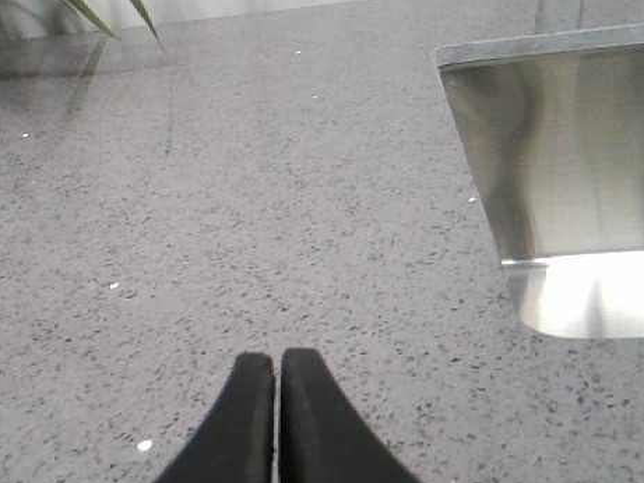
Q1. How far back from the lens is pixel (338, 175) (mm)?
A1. Maybe 374 mm.

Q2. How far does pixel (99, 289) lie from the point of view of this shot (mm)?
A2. Estimated at 300 mm.

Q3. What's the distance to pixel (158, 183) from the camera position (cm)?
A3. That's 38.6 cm.

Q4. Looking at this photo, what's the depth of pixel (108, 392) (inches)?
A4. Roughly 9.6 in.

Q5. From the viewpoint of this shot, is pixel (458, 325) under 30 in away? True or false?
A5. True.

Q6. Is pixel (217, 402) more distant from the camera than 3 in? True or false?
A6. True.

